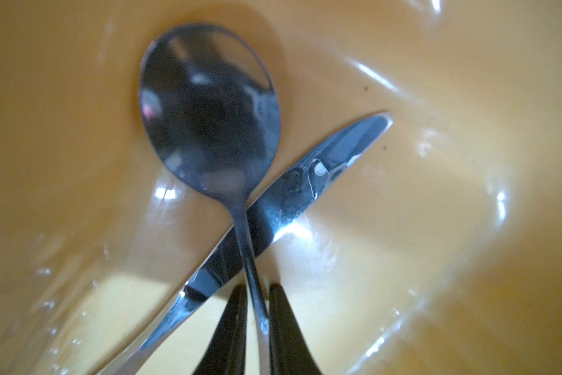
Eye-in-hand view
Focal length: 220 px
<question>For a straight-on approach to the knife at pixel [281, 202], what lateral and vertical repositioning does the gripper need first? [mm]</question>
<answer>right by 9; up by 46</answer>
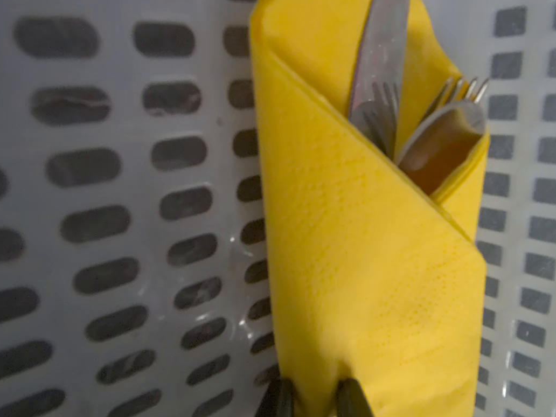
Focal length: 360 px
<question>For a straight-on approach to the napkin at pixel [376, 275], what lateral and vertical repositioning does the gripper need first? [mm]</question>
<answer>right by 16; up by 35</answer>
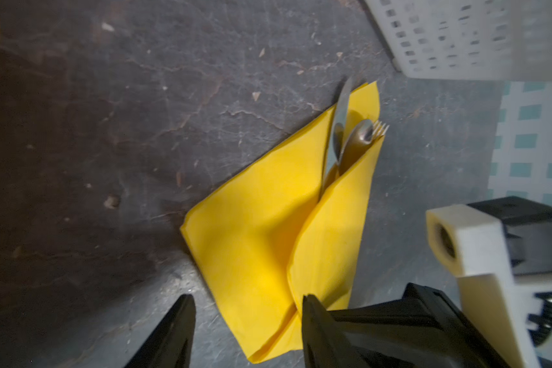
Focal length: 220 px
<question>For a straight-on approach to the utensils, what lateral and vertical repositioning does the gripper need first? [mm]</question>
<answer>right by 97; up by 45</answer>
